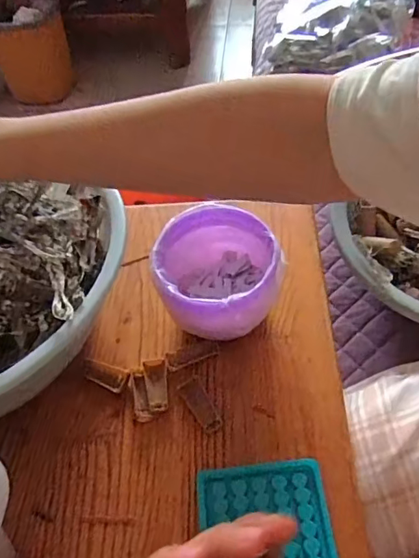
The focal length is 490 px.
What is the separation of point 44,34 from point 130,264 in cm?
132.1

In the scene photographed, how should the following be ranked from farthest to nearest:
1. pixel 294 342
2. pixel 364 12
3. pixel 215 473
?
pixel 364 12 > pixel 294 342 > pixel 215 473

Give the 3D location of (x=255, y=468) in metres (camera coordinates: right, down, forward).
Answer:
(0.036, 0.149, 0.387)

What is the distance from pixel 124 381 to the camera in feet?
1.462

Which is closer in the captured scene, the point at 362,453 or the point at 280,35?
the point at 362,453

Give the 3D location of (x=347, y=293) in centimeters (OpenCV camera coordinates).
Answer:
(17.3, 1.9, 61.0)

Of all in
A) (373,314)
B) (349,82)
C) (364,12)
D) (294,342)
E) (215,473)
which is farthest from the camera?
(364,12)

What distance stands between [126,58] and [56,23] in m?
0.268

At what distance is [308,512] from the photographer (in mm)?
368

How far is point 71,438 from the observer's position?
0.420 meters

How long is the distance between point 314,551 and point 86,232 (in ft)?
1.017

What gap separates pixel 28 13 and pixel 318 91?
156.2 cm

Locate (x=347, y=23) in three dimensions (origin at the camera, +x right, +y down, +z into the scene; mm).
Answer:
(252, -469, 882)

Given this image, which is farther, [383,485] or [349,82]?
[383,485]

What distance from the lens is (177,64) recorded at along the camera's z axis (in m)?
1.796

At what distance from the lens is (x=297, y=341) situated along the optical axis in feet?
1.518

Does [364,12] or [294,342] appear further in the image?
[364,12]

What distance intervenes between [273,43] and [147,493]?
82.4 cm

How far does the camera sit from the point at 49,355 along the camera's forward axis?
0.347m

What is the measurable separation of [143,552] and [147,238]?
304 millimetres

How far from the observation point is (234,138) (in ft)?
0.884

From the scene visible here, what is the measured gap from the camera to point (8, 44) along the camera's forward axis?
4.880 ft

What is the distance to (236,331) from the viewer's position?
0.427 meters
